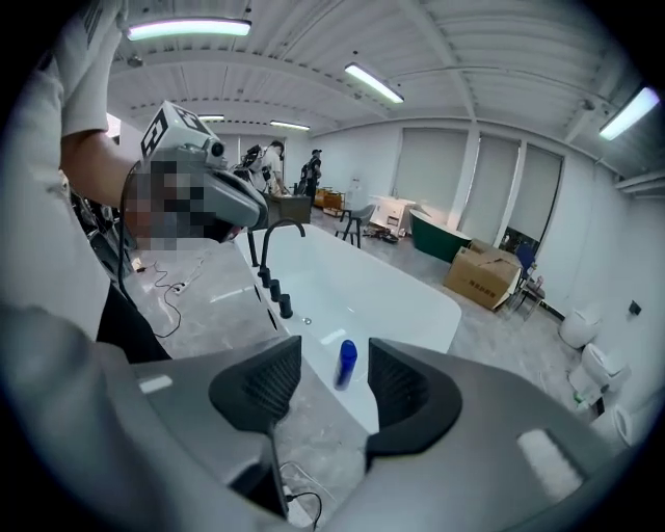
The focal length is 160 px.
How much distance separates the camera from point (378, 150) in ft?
12.24

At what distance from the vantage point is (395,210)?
11.101 feet

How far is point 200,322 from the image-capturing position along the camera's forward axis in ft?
3.40

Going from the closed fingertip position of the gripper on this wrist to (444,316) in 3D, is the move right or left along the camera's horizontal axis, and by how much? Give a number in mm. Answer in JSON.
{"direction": "right", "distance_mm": 549}

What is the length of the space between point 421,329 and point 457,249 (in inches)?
98.24

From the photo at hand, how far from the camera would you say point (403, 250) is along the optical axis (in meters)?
2.84

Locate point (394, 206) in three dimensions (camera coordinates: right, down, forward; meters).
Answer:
(1.364, -1.298, 3.386)

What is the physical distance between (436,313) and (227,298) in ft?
5.62

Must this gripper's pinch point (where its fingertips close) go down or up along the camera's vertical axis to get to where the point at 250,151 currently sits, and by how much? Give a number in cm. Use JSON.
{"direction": "up", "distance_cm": 161.8}

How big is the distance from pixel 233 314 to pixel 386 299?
1.27m

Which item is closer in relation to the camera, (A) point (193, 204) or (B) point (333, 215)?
(A) point (193, 204)

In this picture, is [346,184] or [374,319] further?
[346,184]

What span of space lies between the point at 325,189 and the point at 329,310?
486.2 cm

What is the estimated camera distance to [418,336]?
0.79m

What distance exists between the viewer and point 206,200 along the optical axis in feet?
0.41

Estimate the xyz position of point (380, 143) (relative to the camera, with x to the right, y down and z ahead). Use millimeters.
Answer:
(1248, -3253, 3613)

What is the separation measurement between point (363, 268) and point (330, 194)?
172.86 inches

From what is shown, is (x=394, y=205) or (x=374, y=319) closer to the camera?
(x=374, y=319)

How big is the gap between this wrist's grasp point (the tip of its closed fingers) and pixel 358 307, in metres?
1.13

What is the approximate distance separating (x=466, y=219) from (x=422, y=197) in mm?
1135

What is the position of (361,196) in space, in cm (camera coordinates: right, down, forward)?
(79.2, -201.5, 458.1)

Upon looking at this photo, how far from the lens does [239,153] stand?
4658mm

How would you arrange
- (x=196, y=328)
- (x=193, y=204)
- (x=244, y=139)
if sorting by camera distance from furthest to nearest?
(x=244, y=139), (x=196, y=328), (x=193, y=204)

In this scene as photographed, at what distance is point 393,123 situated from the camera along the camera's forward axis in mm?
3142

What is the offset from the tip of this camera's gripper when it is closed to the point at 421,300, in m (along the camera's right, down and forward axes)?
(0.500, 0.168, 0.714)

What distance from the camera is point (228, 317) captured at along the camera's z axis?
115.8 cm

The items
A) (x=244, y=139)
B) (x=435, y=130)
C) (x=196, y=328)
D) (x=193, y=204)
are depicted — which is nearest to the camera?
(x=193, y=204)
